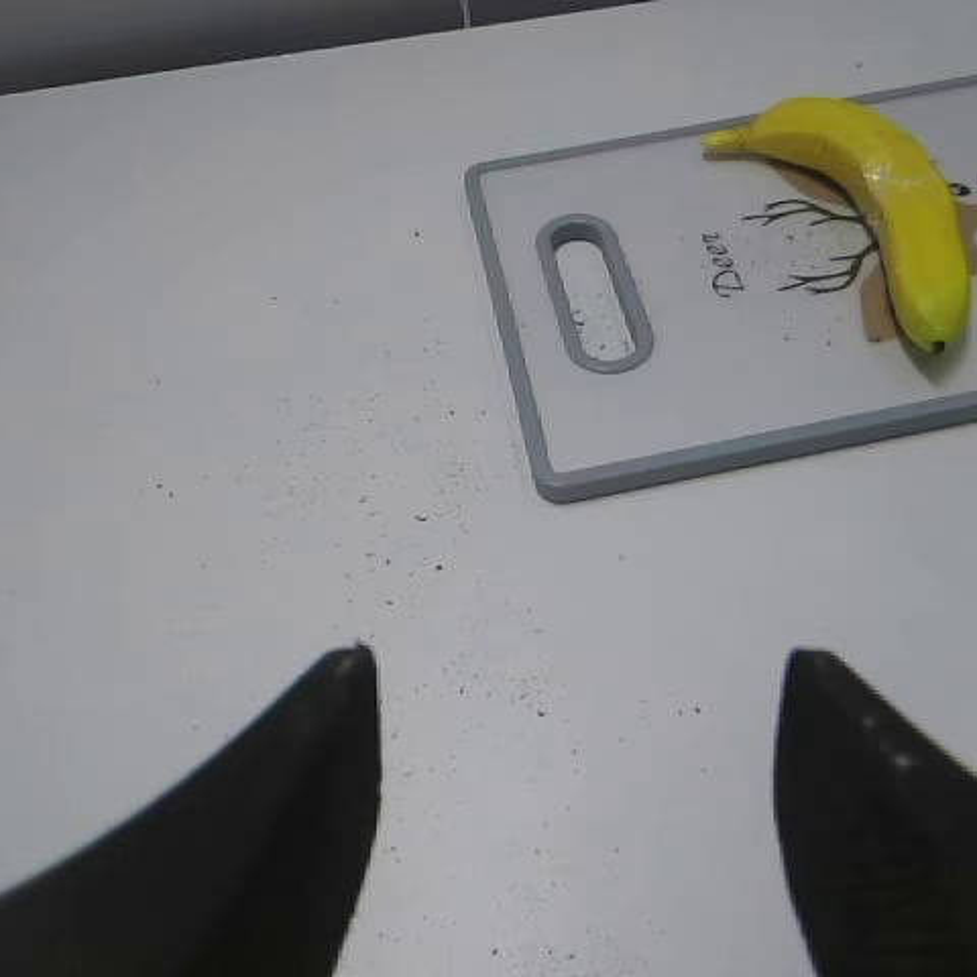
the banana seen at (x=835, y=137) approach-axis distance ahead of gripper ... 40 centimetres
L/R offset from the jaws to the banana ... 13 centimetres to the right
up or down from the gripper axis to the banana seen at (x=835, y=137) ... up
